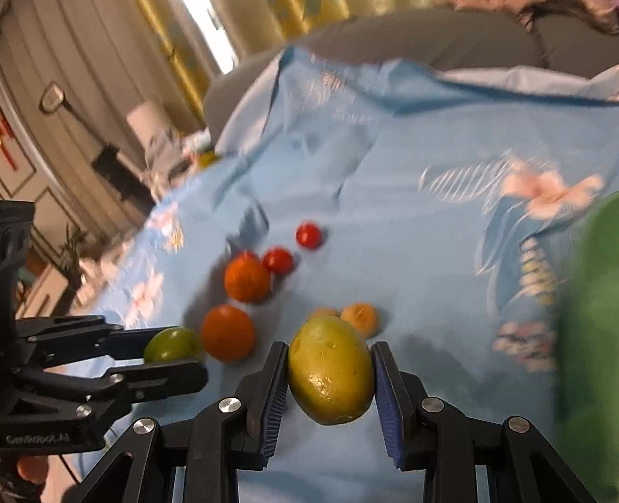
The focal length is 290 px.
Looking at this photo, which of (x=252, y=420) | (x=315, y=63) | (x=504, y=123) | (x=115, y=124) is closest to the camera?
(x=252, y=420)

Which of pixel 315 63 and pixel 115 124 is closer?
pixel 315 63

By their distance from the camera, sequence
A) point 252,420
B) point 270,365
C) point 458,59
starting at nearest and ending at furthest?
point 252,420 < point 270,365 < point 458,59

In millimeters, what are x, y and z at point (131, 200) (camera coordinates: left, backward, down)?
(881, -1253, -267)

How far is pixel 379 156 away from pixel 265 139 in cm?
27.0

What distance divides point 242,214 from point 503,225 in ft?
0.878

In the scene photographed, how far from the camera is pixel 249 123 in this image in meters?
0.603

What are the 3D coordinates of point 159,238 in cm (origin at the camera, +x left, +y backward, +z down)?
(24.8, -44.2, -2.4)

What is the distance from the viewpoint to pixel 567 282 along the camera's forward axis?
88mm

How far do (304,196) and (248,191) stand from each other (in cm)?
14.5

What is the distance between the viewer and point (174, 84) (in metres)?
1.051

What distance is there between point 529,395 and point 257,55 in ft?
2.620

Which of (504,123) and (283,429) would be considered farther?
(504,123)

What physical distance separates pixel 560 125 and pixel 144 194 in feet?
5.071

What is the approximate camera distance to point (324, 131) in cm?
49.5

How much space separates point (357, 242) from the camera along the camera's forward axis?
273 millimetres

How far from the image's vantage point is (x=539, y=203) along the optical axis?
0.175m

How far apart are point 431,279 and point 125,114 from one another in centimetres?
156.1

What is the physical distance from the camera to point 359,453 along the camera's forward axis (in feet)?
0.453

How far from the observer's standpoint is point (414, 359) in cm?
17.0

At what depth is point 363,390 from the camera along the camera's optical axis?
0.298 feet

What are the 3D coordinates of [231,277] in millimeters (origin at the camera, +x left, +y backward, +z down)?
(69, -253, 22)

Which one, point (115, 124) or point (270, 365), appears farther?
point (115, 124)
